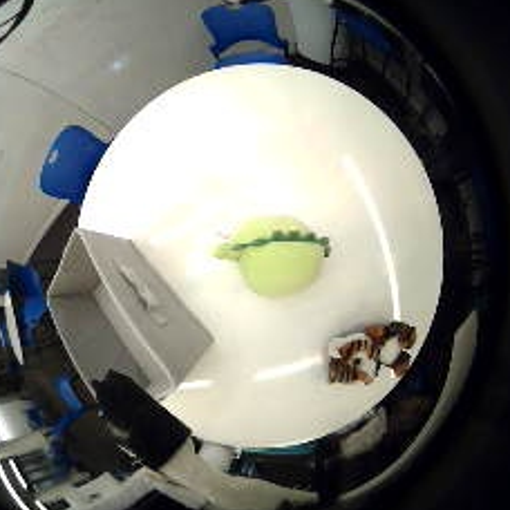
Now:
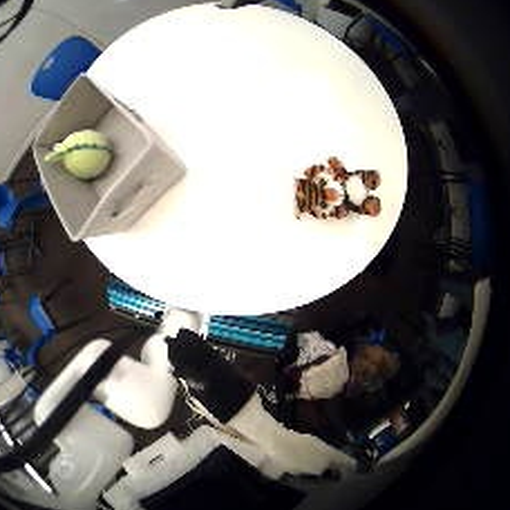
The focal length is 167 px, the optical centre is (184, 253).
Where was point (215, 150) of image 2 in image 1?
[243, 321]
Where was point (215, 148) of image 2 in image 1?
[243, 318]
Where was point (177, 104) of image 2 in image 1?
[194, 255]
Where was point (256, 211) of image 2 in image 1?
[287, 378]
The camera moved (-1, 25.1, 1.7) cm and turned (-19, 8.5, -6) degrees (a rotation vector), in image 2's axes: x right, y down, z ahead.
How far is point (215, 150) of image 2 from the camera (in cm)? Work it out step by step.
Match in image 1: (243, 321)
Lens distortion: too large to triangulate
Depth by eye ≈ 32.0 cm
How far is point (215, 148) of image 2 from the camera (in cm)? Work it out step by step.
Match in image 1: (243, 318)
Lens distortion: too large to triangulate
Depth by eye ≈ 31.9 cm
